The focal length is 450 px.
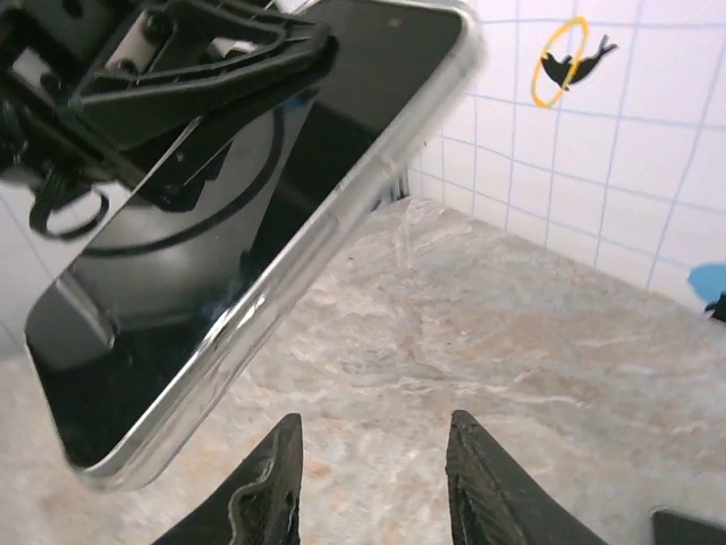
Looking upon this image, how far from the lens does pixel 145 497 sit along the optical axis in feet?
1.249

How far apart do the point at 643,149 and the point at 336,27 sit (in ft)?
1.539

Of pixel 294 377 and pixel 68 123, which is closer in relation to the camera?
pixel 68 123

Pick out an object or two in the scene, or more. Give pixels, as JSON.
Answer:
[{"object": "clear phone case", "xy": [297, 270]}]

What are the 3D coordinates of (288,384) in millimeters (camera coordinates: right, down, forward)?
(-84, 118, 473)

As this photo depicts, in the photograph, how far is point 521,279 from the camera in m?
0.572

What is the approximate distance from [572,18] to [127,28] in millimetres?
499

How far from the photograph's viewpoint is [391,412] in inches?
16.65

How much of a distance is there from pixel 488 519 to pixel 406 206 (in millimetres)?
760

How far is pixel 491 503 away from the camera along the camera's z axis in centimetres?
6.2

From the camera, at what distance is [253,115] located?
0.429ft

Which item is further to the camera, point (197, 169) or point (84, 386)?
point (197, 169)

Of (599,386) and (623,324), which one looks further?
(623,324)

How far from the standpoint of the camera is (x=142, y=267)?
118 millimetres

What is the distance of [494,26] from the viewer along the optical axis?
57.3cm

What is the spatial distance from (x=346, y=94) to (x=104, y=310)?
0.085m

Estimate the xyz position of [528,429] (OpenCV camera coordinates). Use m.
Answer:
(0.141, 0.137, 0.388)

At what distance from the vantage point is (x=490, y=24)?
57.6 centimetres
